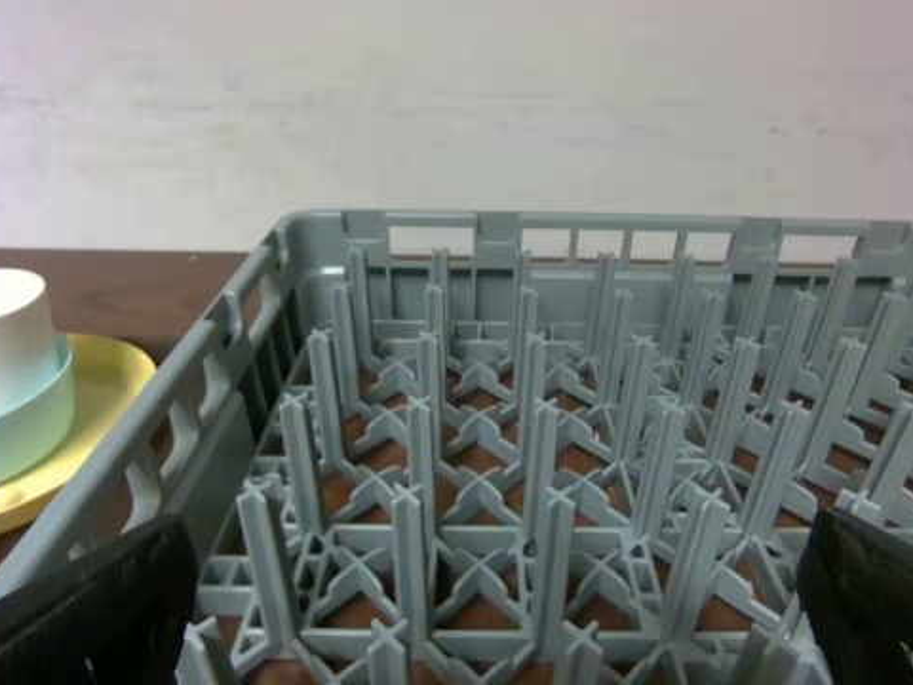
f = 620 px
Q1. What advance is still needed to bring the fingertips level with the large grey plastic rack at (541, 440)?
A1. Approx. 6.1 inches.

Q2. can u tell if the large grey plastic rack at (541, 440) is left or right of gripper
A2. Right!

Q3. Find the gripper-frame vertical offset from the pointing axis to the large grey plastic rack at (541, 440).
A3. Down: 3.1 inches.

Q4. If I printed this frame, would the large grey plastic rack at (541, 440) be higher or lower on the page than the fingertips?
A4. Higher.

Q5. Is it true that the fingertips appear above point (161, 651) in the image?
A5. Yes.

